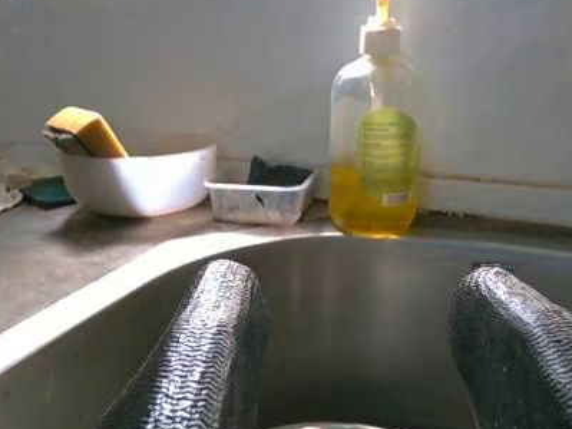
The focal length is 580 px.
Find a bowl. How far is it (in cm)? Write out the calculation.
Position in the image: (159, 181)
Opposite edges: (69, 192), (214, 166)
Span in pixels = sqrt((214 - 69)**2 + (192 - 166)**2) = 147 px
True span ~ 12.2 cm
Depth = focal length * true span / span in pixels = 580 * 12.2 / 147 = 48.1 cm
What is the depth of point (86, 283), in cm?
35.2
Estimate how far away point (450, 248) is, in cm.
43.5
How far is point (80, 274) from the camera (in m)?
0.368
